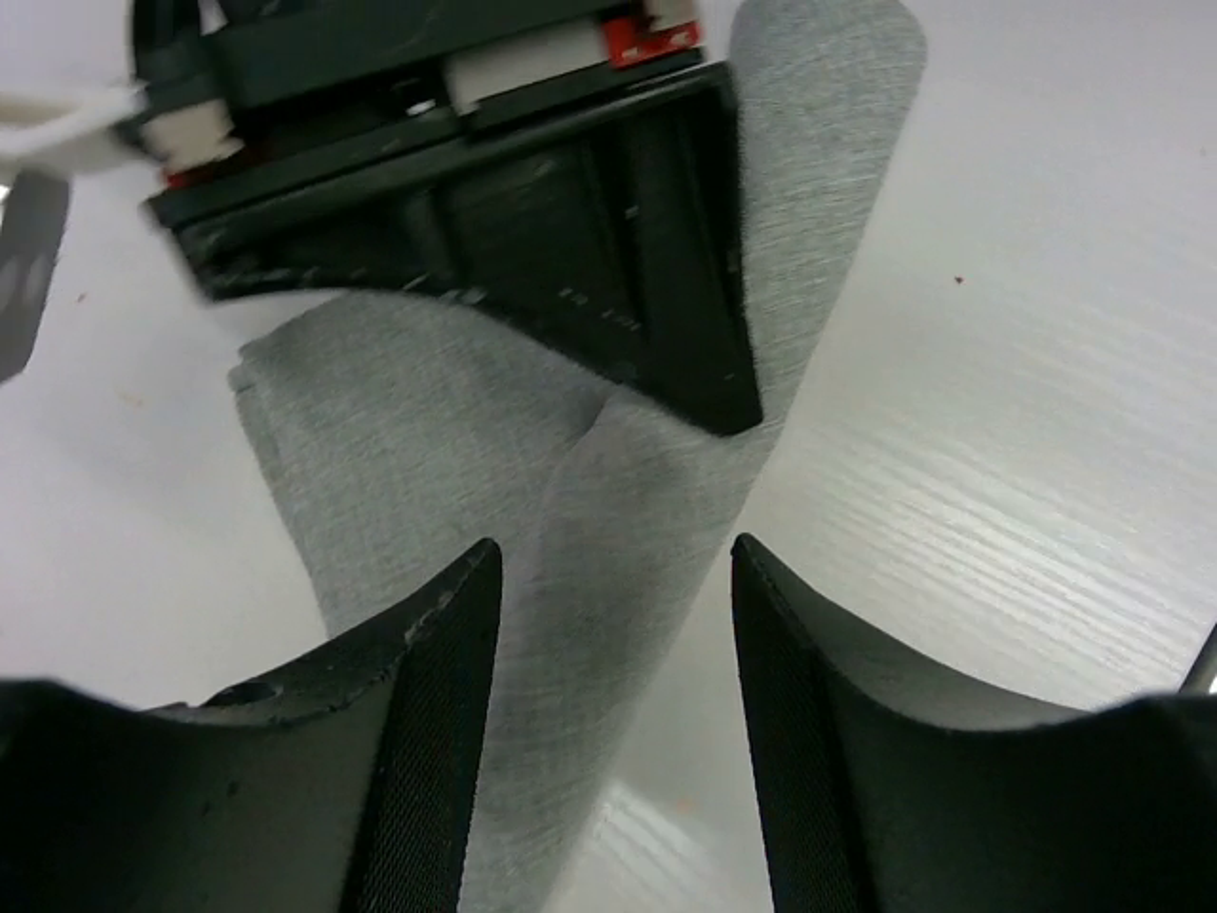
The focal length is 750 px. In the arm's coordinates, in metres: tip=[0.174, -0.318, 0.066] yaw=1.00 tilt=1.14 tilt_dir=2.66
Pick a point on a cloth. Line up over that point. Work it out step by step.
Cloth: pixel (415, 428)
Where the gripper would land: (640, 570)
Offset right in the image: about -0.073 m
Offset up in the image: about 0.047 m
Image right, in the arm's axes = (cos(yaw), sin(yaw)) = (cos(1.00), sin(1.00)) = (0.540, 0.841)
Image up, in the arm's axes = (-sin(yaw), cos(yaw)) = (-0.841, 0.540)
Move = offset right * image right + offset up * image up = -0.073 * (0.540, 0.841) + 0.047 * (-0.841, 0.540) = (-0.079, -0.036) m
New position = tip + move = (0.174, -0.318) + (-0.079, -0.036) = (0.095, -0.354) m
Length of the move = sqrt((-0.079)^2 + (-0.036)^2) = 0.087 m
Already lined up (within 0.02 m)? 0.087 >= 0.02, so no
